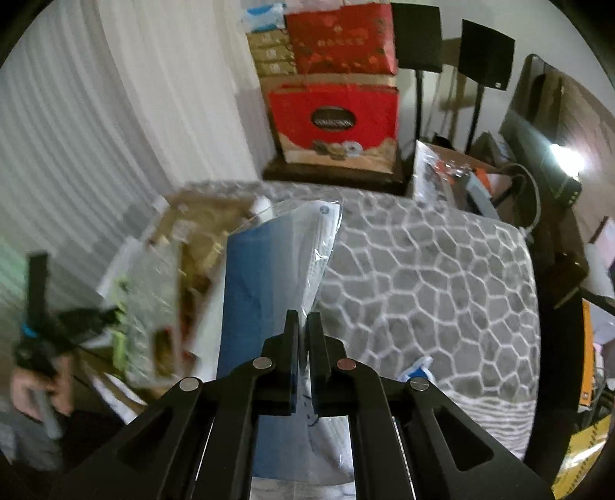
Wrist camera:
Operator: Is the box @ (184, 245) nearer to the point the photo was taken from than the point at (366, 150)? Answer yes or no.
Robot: Yes.
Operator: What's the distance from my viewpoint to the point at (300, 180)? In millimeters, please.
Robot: Maybe 660 mm.
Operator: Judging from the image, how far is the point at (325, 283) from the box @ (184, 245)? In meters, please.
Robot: About 0.153 m apart.
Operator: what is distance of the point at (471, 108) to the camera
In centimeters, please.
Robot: I'd estimate 61.9 cm.
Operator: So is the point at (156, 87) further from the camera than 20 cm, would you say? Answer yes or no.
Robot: Yes.
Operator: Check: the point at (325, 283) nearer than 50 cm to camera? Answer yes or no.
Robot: Yes.
